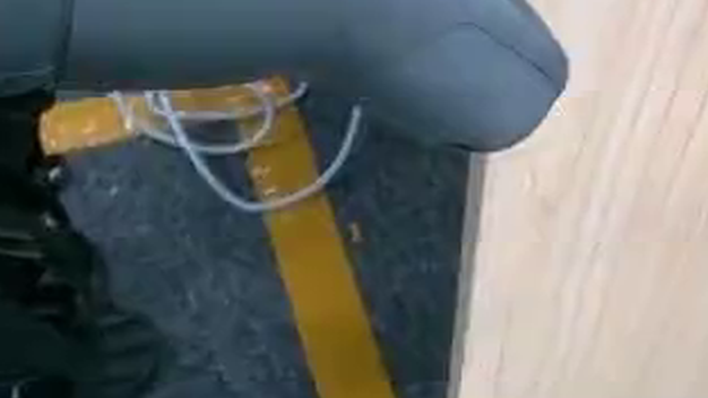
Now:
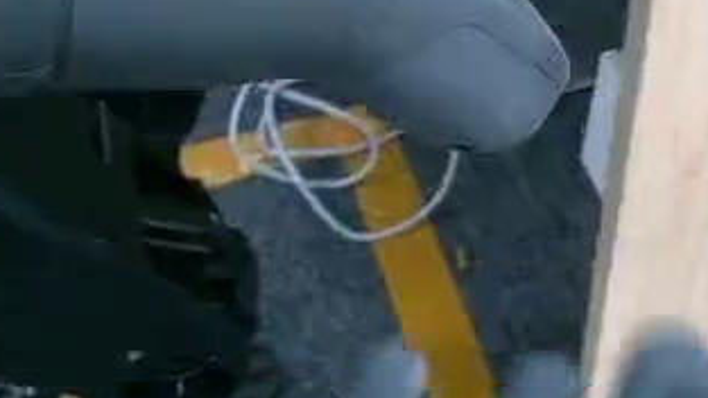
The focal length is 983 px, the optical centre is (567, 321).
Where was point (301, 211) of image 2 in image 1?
[190, 177]
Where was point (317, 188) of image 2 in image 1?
[206, 153]
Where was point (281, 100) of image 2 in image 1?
hidden
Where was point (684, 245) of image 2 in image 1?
[547, 267]
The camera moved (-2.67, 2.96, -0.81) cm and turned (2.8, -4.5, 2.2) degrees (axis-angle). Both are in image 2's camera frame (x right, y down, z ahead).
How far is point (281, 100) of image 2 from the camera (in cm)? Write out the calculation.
In image 1: hidden, so can't triangulate
Estimated depth: about 102.3 cm
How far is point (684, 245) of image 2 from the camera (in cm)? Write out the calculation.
In image 1: (547, 267)
Lens distortion: small
Without the rotation = (547, 267) rotated by (-2.8, 4.5, -2.2) degrees = (623, 314)
Shift in y = 314 - 245 = 69 px
Pixels from centre = 314 - 321 = -7 px
Depth = (focal length * move down - pixels from centre * move ahead) / shift = (983 * 2.96 - (-7) * (-0.81)) / 69 = (2909.68 - 5.67) / 69 = 2904.01 / 69 = 42.1 cm
